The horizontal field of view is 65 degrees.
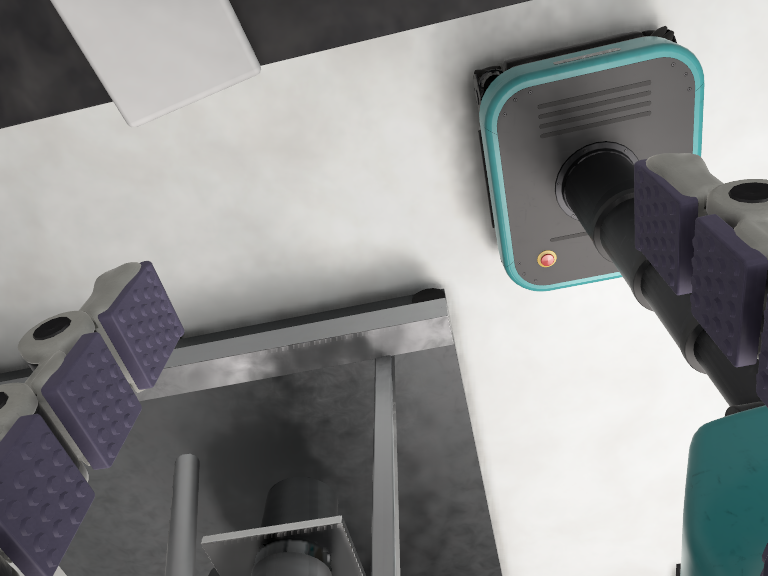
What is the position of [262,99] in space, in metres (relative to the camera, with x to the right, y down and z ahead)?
(-0.308, -0.478, 1.541)

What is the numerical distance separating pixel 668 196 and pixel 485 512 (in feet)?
7.30

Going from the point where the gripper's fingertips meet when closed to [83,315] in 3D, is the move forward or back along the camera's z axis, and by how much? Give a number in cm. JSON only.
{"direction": "back", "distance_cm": 1.9}

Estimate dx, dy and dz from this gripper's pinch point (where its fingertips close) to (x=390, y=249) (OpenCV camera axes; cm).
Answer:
(1.7, -10.3, 161.5)

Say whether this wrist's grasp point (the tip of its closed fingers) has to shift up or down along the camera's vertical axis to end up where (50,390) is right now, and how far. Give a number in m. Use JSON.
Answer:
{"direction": "down", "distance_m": 0.028}

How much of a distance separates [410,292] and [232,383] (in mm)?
585

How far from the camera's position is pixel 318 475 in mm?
2067

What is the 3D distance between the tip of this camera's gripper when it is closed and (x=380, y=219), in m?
1.58

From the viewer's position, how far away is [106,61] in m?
0.61

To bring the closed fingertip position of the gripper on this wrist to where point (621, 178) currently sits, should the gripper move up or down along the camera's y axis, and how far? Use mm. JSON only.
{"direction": "up", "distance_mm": 210}

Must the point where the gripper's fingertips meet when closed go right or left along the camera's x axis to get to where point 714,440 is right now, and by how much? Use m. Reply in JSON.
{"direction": "right", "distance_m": 0.341}

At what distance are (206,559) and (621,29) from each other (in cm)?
223.4

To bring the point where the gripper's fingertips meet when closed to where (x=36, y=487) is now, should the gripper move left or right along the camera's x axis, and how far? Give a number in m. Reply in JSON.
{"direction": "left", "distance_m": 0.059}

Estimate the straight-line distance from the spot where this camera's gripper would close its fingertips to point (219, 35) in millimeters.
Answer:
535

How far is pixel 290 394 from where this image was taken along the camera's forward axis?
188.0cm

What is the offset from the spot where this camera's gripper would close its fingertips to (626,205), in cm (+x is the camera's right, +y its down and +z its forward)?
(45.7, -14.7, 99.7)

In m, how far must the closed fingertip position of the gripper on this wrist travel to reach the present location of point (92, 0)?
0.58

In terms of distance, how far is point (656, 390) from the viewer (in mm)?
2042

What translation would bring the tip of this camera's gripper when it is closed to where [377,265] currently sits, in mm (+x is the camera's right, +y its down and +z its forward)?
(-21, -58, 1642)

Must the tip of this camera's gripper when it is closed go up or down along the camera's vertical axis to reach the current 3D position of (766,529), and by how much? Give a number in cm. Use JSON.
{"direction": "down", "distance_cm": 22.3}
